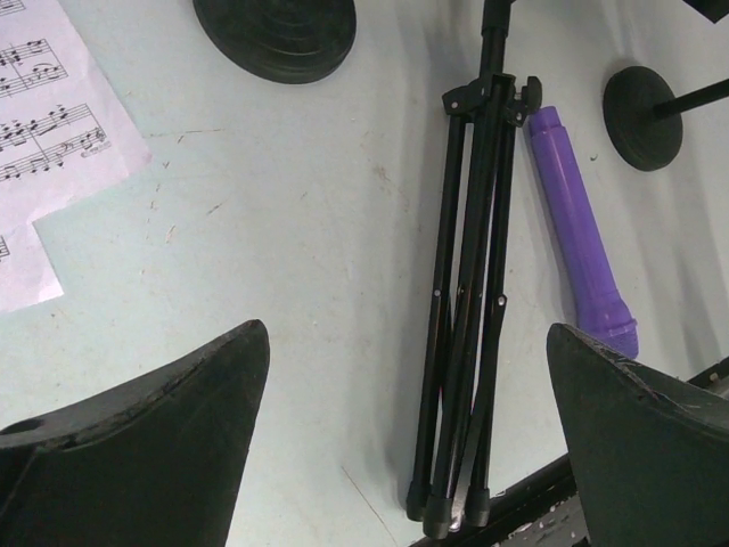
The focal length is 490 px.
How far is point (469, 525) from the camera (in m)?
0.37
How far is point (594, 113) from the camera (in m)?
0.49
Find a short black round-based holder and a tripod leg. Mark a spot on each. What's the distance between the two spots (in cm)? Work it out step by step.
Short black round-based holder: at (284, 39), depth ≈ 32.5 cm
Tripod leg: at (437, 335), depth ≈ 35.2 cm
Offset in the image plane ≈ 22.6 cm
Depth offset = 35.2 − 32.5 = 2.7 cm
Total distance = √(offset in the image plane² + depth offset²) = √(22.6² + 2.7²) = 22.8 cm
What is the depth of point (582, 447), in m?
0.12
